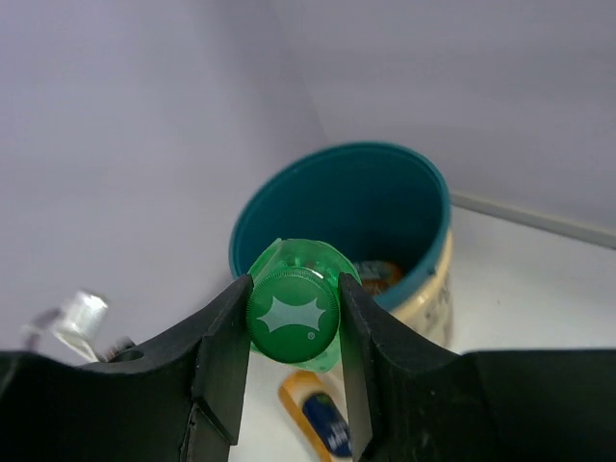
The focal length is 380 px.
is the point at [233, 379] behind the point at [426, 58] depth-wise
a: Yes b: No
b
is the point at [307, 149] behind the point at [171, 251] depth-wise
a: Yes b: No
a
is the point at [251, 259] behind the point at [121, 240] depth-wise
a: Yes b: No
b
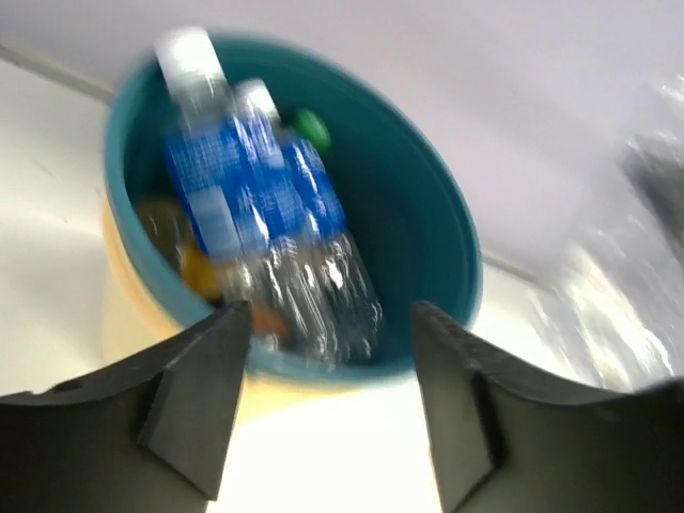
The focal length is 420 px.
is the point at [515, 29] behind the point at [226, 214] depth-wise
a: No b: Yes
b
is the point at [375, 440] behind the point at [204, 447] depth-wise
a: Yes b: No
a
